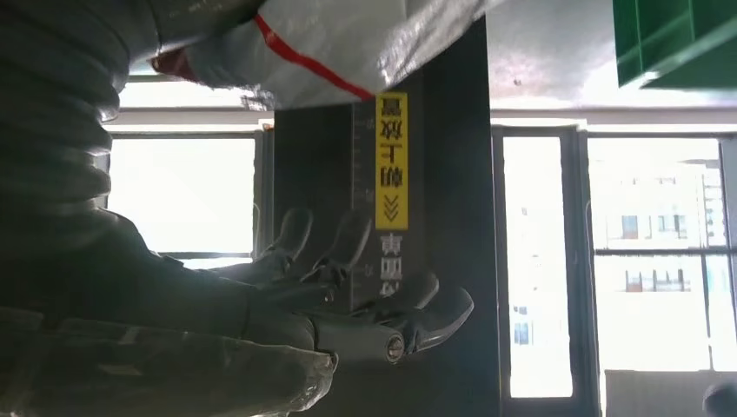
If I'm looking through this camera, how far away is the black post seen at (391, 218)? 0.254 m
how far away is the surface at (488, 288) from the camera in this shot 0.253 m
How far from the camera would you say the surface at (406, 237) is? 0.253 m
How far does the surface at (695, 26) lie from the point of view of this shot? 0.280 m
How far does the surface at (342, 173) lie from the point of view of this shot? 0.257 m
